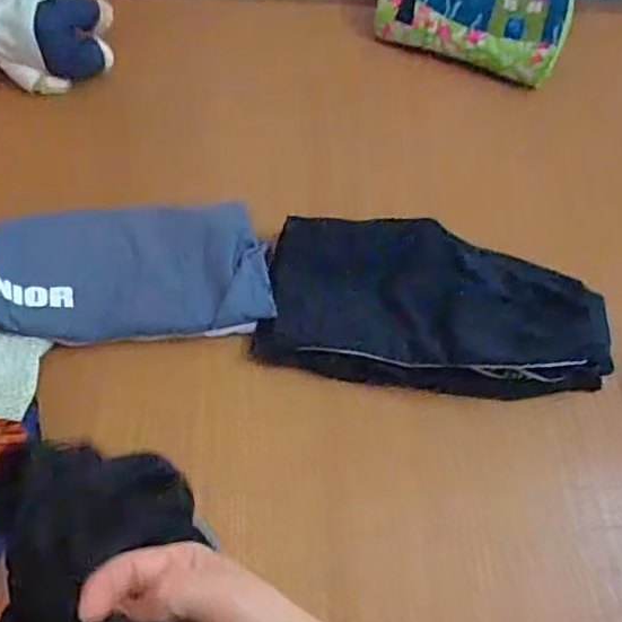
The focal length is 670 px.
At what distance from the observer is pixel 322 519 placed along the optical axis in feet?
2.707

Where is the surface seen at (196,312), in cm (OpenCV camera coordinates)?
(-15.5, 0.1, 91.0)

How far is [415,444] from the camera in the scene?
873 mm

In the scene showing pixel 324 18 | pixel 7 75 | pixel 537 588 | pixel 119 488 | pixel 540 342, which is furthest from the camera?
pixel 324 18

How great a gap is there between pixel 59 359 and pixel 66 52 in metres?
0.564

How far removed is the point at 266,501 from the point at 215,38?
85.2cm

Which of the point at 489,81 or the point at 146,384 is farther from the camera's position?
the point at 489,81

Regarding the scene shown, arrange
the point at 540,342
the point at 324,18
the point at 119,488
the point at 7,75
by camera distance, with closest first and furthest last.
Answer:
1. the point at 119,488
2. the point at 540,342
3. the point at 7,75
4. the point at 324,18

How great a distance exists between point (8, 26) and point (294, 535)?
0.902 metres

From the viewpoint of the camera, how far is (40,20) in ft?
3.518

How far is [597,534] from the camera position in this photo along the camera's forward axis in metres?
0.842

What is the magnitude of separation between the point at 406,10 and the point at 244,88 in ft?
1.112

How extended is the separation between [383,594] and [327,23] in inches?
39.17

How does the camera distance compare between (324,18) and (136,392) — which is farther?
(324,18)

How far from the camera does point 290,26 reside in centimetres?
125.0

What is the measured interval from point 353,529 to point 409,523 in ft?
0.228

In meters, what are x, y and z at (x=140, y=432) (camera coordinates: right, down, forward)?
(-0.217, 0.155, 0.853)

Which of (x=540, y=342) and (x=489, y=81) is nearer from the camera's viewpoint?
(x=540, y=342)

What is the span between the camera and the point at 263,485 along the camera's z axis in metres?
0.829

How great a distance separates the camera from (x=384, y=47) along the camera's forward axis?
127.7 centimetres

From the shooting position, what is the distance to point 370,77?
129.9 centimetres

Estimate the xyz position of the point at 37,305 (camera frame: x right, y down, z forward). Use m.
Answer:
(-0.357, -0.007, 0.870)

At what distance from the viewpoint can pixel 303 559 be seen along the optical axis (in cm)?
80.7
